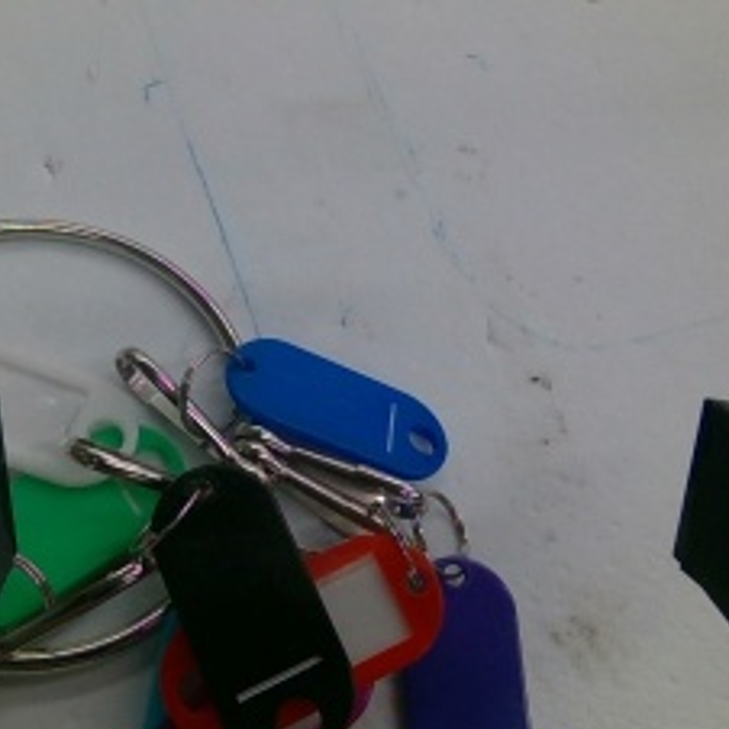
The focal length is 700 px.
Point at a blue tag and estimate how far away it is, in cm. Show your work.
Pixel: (337, 411)
Edges: (230, 367), (444, 458)
Apparent size = sqrt((444 - 230)^2 + (458 - 367)^2) = 233 px
Physical size: about 4.6 cm
Distance = focal length * physical size / apparent size = 700 * 4.6 / 233 = 13.8 cm
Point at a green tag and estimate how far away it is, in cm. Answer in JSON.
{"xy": [82, 524], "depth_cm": 12.2}
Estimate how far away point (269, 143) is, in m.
0.172
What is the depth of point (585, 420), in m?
0.158
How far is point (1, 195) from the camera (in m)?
0.151
